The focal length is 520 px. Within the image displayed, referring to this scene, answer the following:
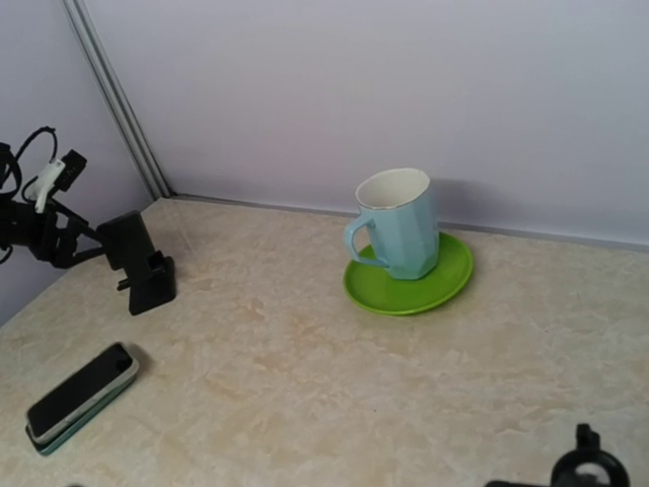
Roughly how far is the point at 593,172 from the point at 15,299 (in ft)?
3.014

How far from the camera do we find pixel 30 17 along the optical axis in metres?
0.799

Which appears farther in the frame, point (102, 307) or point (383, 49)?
point (102, 307)

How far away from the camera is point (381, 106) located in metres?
0.648

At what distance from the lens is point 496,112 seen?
22.15 inches

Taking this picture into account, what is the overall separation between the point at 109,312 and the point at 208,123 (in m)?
0.358

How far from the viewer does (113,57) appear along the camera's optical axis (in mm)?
903

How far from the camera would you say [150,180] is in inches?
41.22

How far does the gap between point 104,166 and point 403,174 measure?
2.145ft

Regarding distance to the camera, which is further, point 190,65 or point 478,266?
point 190,65

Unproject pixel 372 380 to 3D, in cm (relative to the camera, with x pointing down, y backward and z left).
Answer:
(13.4, -49.5, -5.2)

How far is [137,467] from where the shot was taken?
48.0 cm

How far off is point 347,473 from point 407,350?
146 millimetres

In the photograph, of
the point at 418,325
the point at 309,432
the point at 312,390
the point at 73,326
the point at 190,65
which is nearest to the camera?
the point at 309,432

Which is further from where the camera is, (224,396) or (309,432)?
(224,396)

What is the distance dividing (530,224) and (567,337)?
20.2 centimetres

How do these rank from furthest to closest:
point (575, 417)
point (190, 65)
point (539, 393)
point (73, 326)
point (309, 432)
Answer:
1. point (190, 65)
2. point (73, 326)
3. point (309, 432)
4. point (539, 393)
5. point (575, 417)

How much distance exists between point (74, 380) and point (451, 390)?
44.1 cm

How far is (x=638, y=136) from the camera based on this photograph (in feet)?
1.585

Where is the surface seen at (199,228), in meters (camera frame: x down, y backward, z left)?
(-0.026, -0.866, 0.204)

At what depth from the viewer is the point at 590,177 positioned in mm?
542

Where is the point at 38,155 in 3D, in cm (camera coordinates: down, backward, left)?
(-16.0, -86.5, 51.2)

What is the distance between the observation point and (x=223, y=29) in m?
0.714
